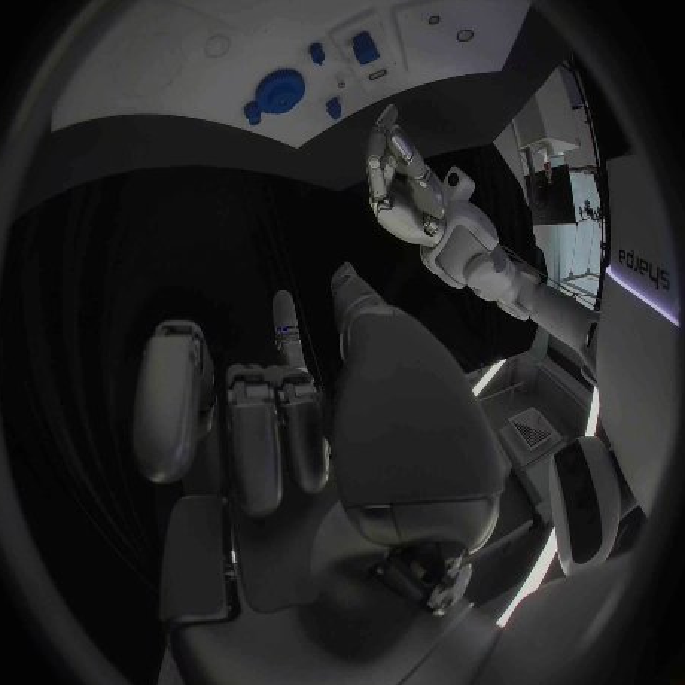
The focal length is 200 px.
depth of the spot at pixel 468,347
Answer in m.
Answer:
1.170 m
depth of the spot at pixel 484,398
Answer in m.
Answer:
2.594 m
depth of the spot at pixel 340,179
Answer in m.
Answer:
0.650 m
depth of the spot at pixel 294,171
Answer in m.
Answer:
0.458 m
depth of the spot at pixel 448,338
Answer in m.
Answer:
1.122 m
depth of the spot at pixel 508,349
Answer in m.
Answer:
1.238 m
